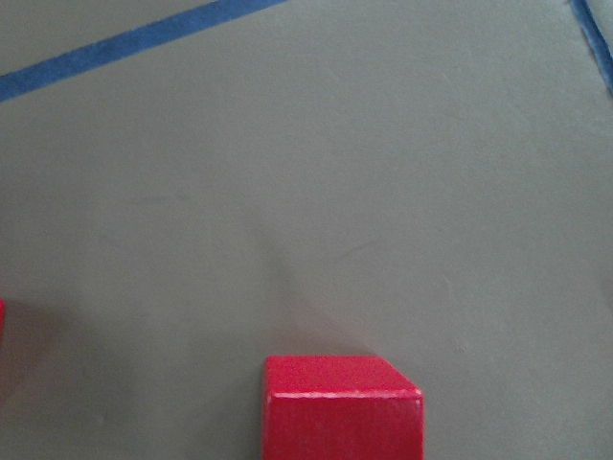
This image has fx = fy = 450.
I'd like to know how much farther the spot at pixel [256, 41] is than the spot at pixel [308, 376] from where the camera is.
A: 0.005m
B: 0.036m
C: 0.018m
D: 0.009m
B: 0.036m
Checking: how far is the spot at pixel [549, 219] from my camera right now?
A: 0.199m
B: 0.288m
C: 0.137m
A: 0.199m
Measure the straight-line distance from the spot at pixel [256, 41] to the spot at pixel [480, 269].
A: 0.138m
B: 0.281m
A: 0.138m
Give me the depth of the spot at pixel [50, 261].
A: 0.109m
B: 0.289m
C: 0.067m
D: 0.178m
D: 0.178m
What's the z-distance of the spot at pixel [19, 218] from the camera?
A: 0.084m
B: 0.178m
B: 0.178m
Find the distance between the spot at pixel [480, 269] and the camera.
A: 0.312m
B: 0.195m
B: 0.195m
